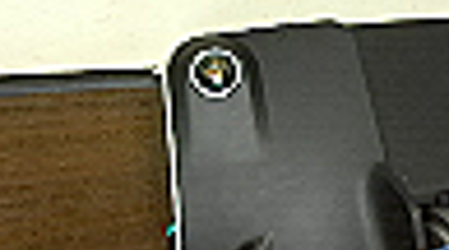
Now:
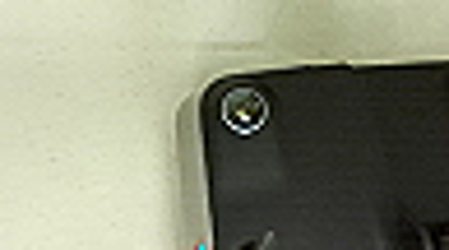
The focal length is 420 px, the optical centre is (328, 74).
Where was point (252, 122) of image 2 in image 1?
[223, 85]
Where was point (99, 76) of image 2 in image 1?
[81, 39]
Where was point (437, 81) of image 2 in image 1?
[439, 39]
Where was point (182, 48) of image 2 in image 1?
[169, 8]
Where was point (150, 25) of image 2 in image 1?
out of view
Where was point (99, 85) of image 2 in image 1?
[82, 48]
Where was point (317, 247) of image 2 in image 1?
[295, 219]
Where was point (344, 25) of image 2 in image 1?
out of view
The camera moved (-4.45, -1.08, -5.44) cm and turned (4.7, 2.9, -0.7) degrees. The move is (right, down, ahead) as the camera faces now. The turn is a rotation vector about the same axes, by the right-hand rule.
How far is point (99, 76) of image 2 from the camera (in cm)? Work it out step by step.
Match in image 1: (81, 39)
Lens distortion: small
Without the rotation = (81, 39) rotated by (-4.7, -2.9, 0.7) degrees = (53, 70)
Parallax in x = 53 - 99 = -46 px
Pixels from centre = 53 - 328 = -275 px
Depth = (focal length × move right - pixels from centre × move ahead) / parallax = (420 × (-4.45) - (-275) × (-5.44)) / (-46) = (-1869 - 1496) / (-46) = -3365 / (-46) = 73.2 cm
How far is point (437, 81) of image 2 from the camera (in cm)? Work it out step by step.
Match in image 1: (439, 39)
Lens distortion: small
Without the rotation = (439, 39) rotated by (-4.7, -2.9, 0.7) degrees = (416, 75)
Parallax in x = 416 - 437 = -21 px
Pixels from centre = 416 - 328 = 88 px
Depth = (focal length × move right - pixels from centre × move ahead) / parallax = (420 × (-4.45) - 88 × (-5.44)) / (-21) = (-1869 - (-478.72)) / (-21) = -1390.28 / (-21) = 66.2 cm
